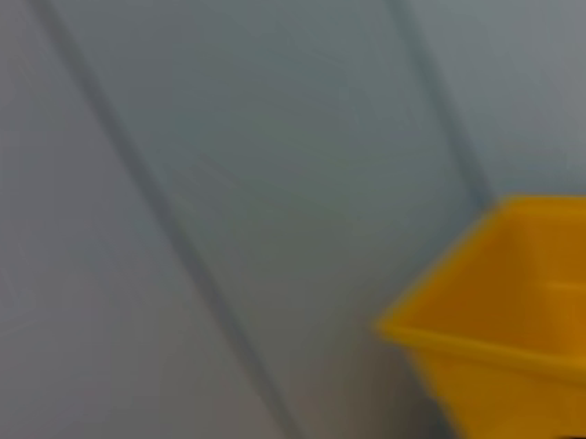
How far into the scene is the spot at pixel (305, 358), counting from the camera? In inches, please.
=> 19.6
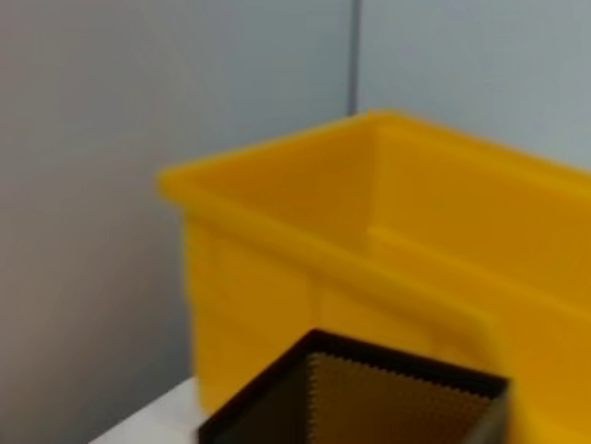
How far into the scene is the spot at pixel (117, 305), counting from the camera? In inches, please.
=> 23.0
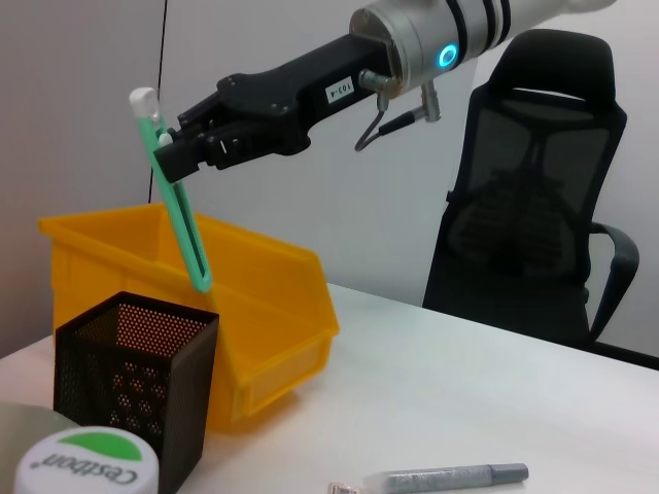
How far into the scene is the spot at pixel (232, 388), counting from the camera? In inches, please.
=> 16.8
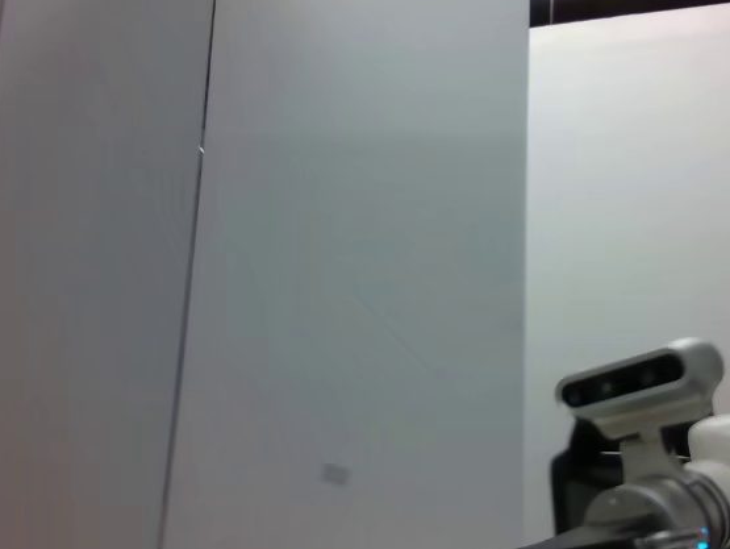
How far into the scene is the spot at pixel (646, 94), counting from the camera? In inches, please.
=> 97.1
